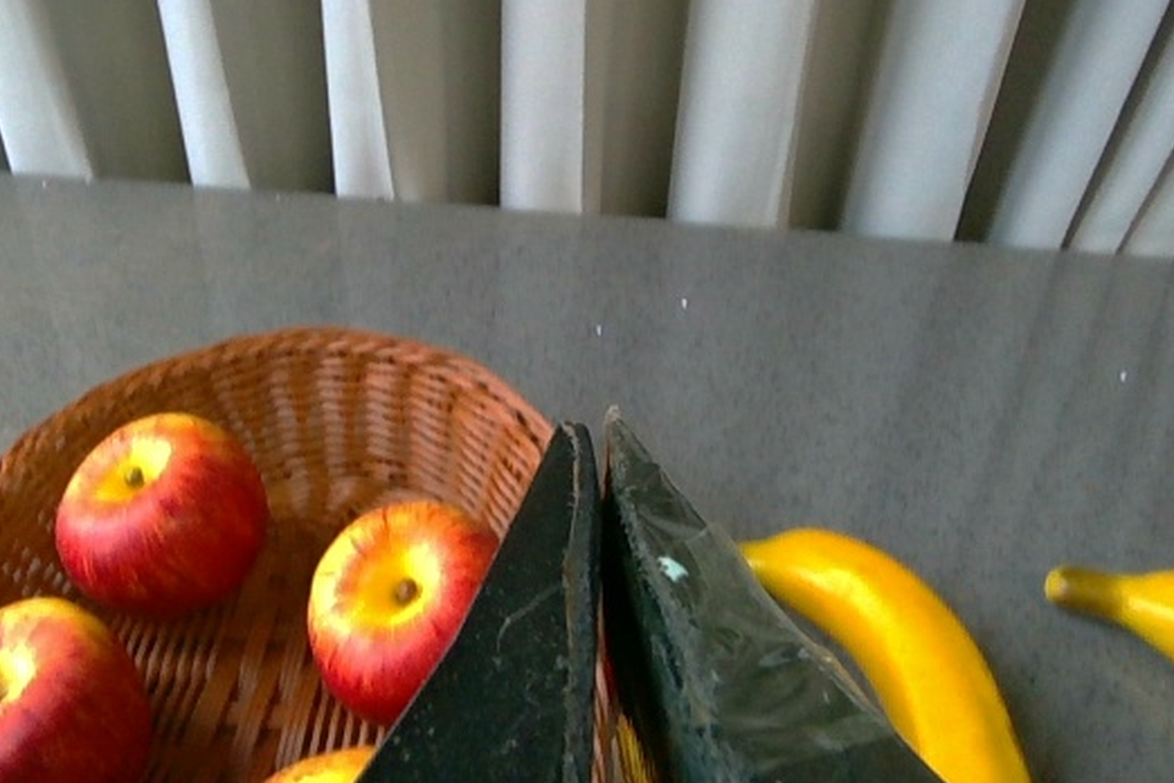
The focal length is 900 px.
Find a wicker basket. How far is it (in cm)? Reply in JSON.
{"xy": [351, 417], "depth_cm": 41.4}
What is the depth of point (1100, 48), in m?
0.568
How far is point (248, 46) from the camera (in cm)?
64.7
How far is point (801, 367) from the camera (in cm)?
52.2
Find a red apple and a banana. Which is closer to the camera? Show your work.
Red apple: pixel (401, 574), depth ≈ 28.8 cm
Banana: pixel (905, 640), depth ≈ 31.9 cm
Comparison: 28.8 < 31.9
Closer to the camera: red apple
